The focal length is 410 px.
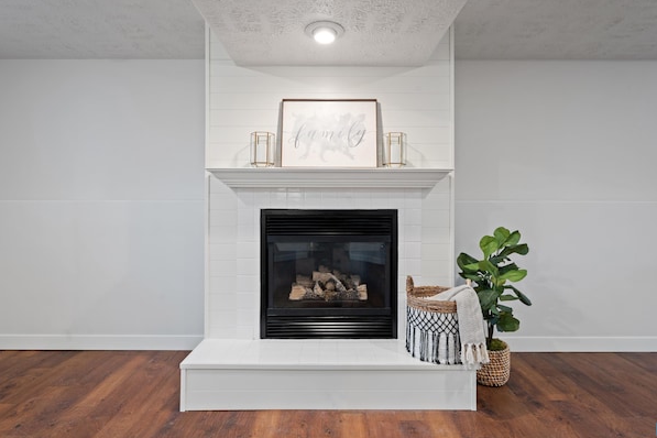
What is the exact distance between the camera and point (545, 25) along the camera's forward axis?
9.14 feet

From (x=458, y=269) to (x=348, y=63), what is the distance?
5.86ft

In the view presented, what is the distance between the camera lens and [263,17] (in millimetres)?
2168

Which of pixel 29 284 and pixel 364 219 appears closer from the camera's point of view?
pixel 364 219

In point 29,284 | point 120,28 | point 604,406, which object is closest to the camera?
point 604,406

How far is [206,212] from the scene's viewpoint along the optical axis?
9.12 ft

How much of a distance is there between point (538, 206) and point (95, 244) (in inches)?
146

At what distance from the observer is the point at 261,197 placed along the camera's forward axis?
2.84 m

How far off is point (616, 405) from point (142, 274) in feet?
11.4

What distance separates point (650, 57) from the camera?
10.8ft

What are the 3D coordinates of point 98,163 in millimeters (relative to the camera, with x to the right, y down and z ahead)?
(-1909, -461, 3430)

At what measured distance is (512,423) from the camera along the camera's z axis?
7.09ft

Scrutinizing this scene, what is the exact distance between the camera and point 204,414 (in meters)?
2.26

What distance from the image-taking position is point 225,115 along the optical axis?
279cm

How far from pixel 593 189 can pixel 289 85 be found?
8.57 ft

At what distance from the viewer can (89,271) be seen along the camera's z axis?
3.44m

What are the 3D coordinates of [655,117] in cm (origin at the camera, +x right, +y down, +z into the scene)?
(271, -84, 337)

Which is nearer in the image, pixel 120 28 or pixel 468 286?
pixel 468 286

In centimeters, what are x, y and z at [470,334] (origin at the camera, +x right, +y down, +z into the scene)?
(78, 63, 224)

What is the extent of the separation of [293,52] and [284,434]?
2.21m

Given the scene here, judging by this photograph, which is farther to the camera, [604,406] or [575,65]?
[575,65]

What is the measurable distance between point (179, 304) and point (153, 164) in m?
1.19

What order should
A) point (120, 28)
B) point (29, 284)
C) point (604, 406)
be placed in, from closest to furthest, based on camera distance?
1. point (604, 406)
2. point (120, 28)
3. point (29, 284)
